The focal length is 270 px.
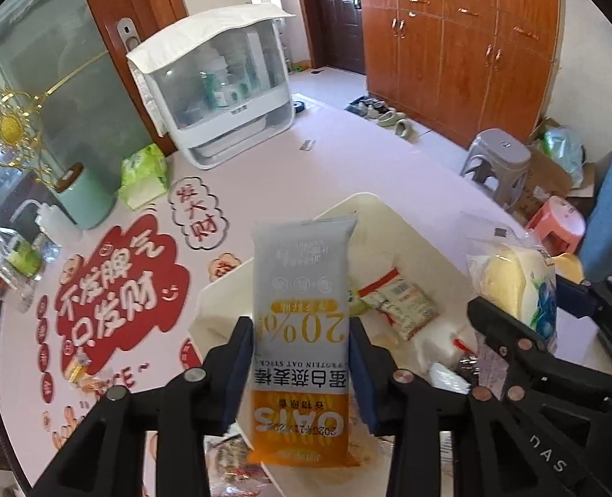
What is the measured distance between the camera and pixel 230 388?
77 mm

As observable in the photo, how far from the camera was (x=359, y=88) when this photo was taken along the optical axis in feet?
7.239

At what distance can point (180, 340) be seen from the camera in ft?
1.031

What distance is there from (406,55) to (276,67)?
1576mm

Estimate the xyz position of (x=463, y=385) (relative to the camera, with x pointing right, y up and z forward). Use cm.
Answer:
(14.3, -12.0, 19.0)

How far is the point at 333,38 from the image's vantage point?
7.639 ft

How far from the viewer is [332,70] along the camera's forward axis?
2.593 metres

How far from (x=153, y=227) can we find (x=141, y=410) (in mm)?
457

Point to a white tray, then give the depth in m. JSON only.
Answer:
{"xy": [217, 301], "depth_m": 0.272}

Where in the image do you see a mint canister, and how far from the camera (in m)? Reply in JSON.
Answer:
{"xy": [85, 195], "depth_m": 0.430}

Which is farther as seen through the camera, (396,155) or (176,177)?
(176,177)

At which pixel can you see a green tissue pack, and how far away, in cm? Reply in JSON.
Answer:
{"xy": [142, 174], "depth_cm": 44.9}

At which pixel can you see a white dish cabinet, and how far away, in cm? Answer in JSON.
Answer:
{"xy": [217, 90], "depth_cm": 41.6}

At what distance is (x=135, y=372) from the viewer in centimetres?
29.1

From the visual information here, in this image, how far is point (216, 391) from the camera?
0.072 meters

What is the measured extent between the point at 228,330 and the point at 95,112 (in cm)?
58.4

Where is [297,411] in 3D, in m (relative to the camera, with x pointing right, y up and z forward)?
(-0.003, -0.064, 0.093)

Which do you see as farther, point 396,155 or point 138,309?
point 396,155

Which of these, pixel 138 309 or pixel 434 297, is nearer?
pixel 434 297

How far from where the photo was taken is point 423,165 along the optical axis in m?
0.440

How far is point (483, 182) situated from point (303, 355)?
5.555 feet
